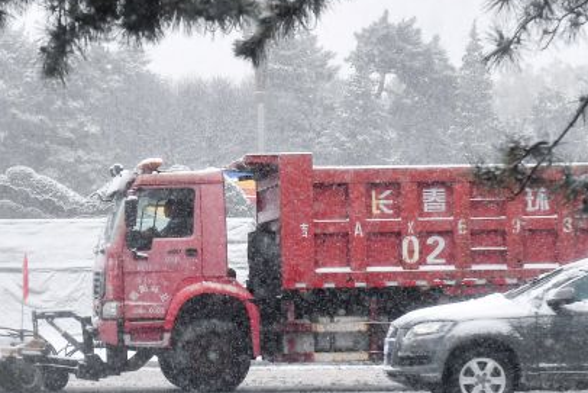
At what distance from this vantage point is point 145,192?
45.2 ft

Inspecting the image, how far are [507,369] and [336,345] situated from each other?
308 cm

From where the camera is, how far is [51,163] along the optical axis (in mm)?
35216

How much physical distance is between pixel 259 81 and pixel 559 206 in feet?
12.0

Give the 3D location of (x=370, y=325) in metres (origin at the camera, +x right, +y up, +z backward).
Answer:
(0.92, -1.58, -14.65)

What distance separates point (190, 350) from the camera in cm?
1370

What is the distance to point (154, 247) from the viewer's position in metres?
13.8

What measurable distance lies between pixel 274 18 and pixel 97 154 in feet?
106

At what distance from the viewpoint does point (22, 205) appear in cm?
2531

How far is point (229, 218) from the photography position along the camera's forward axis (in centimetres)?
1660

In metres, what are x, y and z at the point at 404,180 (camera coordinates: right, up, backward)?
(1.34, 0.20, -14.65)

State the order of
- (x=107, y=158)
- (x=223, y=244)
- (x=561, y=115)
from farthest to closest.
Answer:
(x=107, y=158), (x=223, y=244), (x=561, y=115)

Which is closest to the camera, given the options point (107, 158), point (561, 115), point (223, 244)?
point (561, 115)

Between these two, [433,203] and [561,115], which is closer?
[561,115]

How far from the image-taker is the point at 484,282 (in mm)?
14689

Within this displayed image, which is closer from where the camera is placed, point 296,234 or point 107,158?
point 296,234

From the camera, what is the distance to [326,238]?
14.6 m

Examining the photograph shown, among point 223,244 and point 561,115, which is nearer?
point 561,115

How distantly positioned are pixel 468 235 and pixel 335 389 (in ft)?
8.16

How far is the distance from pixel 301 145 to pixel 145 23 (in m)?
30.8

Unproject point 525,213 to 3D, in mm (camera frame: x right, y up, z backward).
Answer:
(2802, -210, -14830)

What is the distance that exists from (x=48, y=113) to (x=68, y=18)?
30.2 meters

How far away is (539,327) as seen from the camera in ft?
39.0
